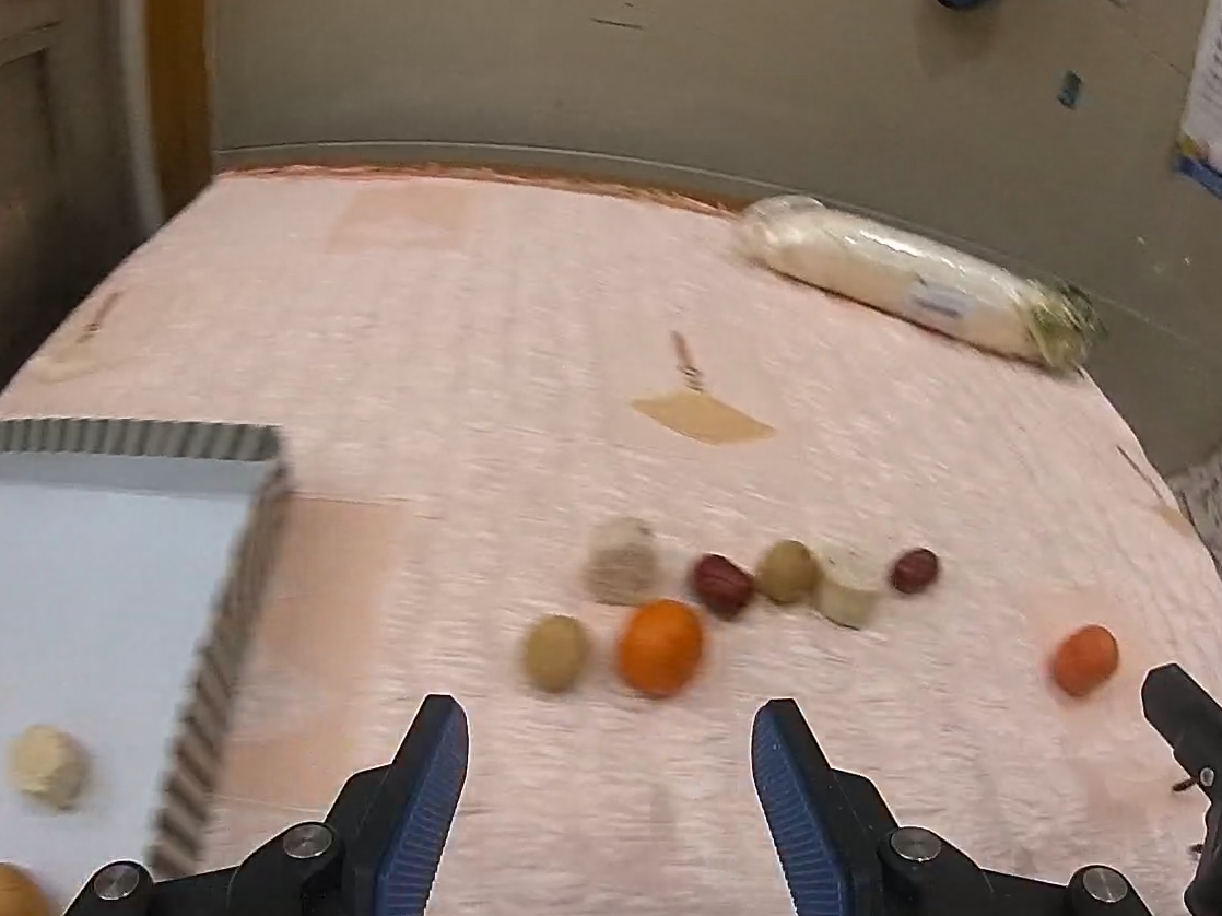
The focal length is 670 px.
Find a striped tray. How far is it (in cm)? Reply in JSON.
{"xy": [90, 490], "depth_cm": 24.2}
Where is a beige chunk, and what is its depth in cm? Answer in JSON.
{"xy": [47, 761], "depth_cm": 15.3}
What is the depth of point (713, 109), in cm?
62.2
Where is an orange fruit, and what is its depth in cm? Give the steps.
Pixel: (660, 643)
Endpoints: (640, 689), (683, 603)
Size in pixels = sqrt((683 - 640)^2 + (689 - 603)^2) = 96 px
Actual size: about 3.2 cm
Distance = focal length * actual size / size in pixels = 670 * 3.2 / 96 = 22.3 cm
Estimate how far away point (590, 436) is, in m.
0.32
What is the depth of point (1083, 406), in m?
0.46
